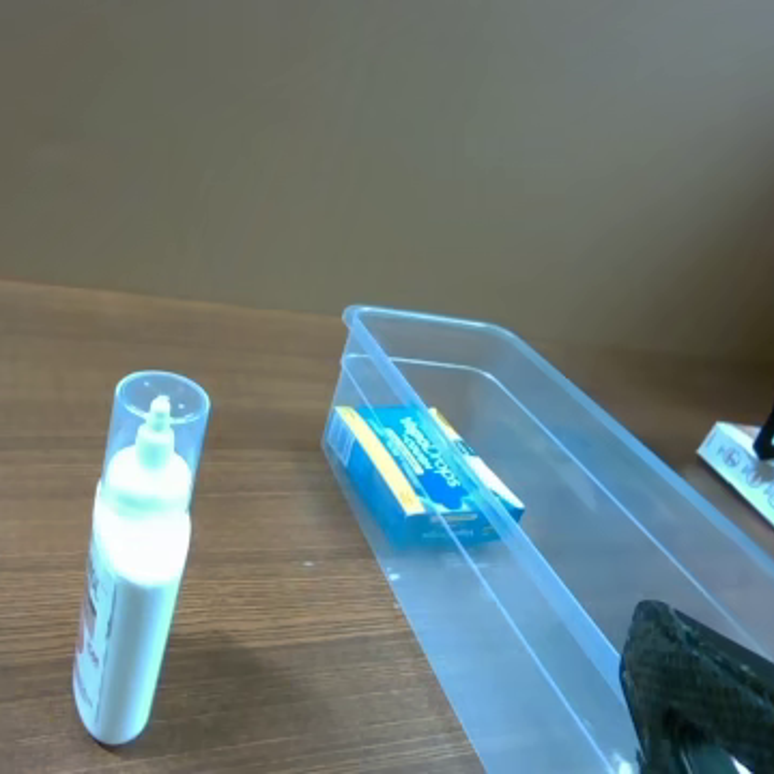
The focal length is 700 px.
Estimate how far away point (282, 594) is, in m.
0.351
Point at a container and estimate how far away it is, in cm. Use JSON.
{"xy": [517, 603], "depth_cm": 27.2}
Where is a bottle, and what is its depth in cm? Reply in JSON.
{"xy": [140, 534], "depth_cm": 21.4}
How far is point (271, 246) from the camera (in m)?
0.630
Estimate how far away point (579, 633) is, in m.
0.236
